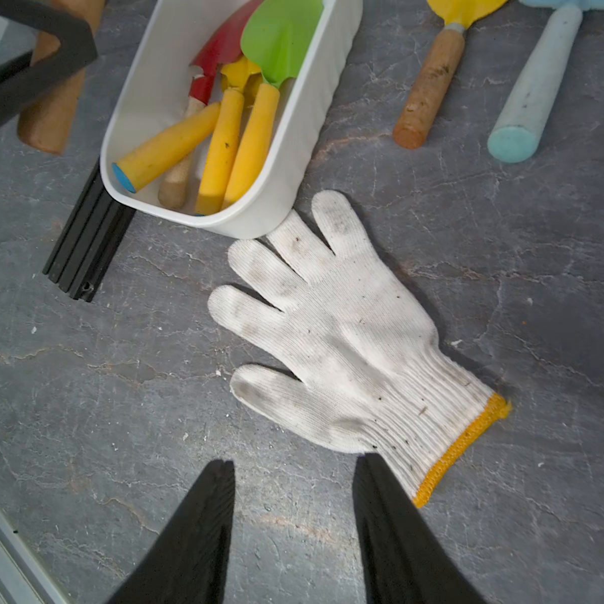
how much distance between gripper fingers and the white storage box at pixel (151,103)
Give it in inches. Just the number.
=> 12.4
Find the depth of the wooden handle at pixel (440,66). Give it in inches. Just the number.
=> 8.9
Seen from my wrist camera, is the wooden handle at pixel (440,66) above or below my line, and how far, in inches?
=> up: 4.5
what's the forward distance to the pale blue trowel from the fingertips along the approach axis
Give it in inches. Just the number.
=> 5.8
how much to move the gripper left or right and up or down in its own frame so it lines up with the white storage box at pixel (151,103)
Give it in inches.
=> left: 5.0; up: 3.7
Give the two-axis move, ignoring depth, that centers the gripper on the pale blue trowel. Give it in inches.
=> right: 4.9; up: 2.9
